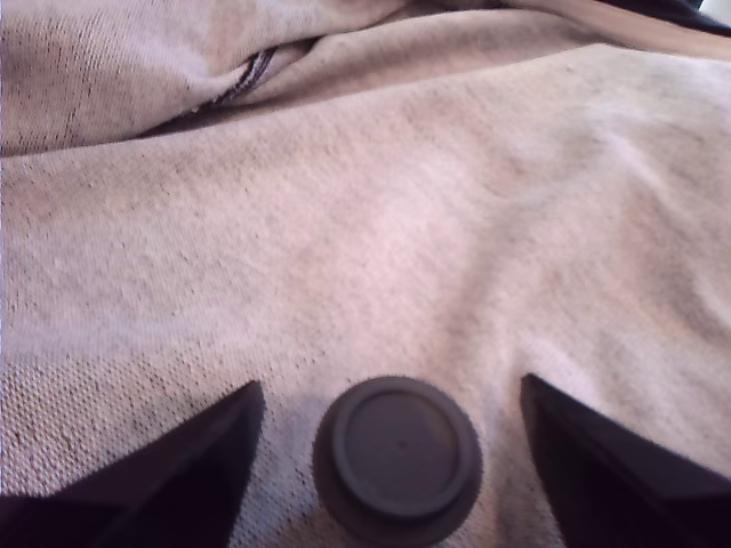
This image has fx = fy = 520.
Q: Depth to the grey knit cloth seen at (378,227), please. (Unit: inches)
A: Estimated at 7.5 inches.
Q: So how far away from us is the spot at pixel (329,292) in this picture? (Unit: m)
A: I'd estimate 0.171 metres.
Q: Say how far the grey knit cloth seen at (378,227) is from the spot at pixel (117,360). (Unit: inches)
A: Around 3.8 inches, point to point.
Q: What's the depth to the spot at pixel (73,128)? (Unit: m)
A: Depth: 0.195 metres.
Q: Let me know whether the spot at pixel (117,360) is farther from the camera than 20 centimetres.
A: no
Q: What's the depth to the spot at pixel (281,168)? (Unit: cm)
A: The camera is 20.7 centimetres from the spot at pixel (281,168).
